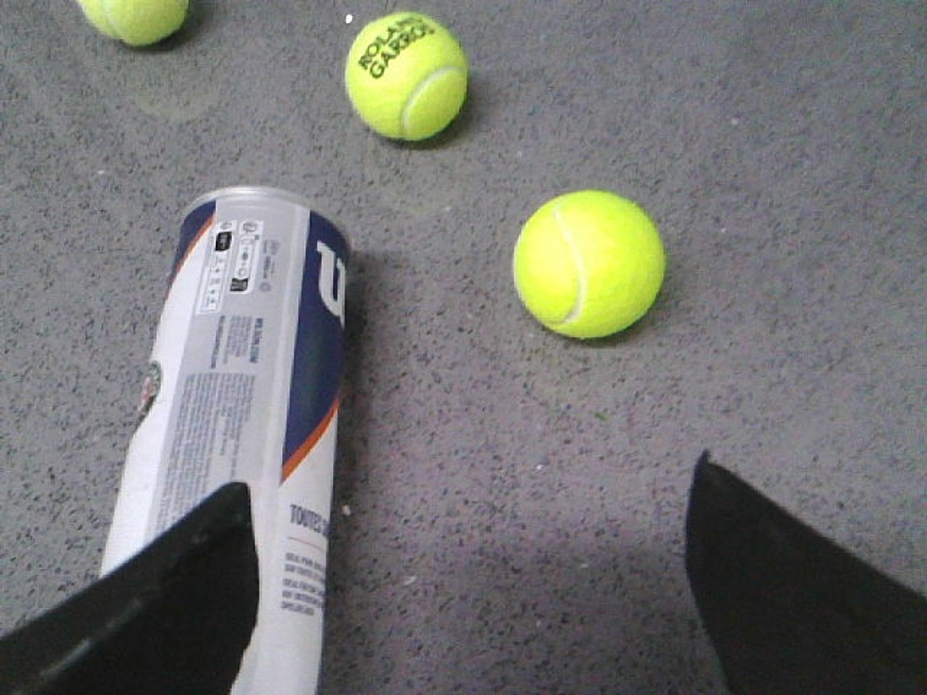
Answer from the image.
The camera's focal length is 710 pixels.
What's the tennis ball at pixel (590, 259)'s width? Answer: About 6.5 centimeters, judging by the image.
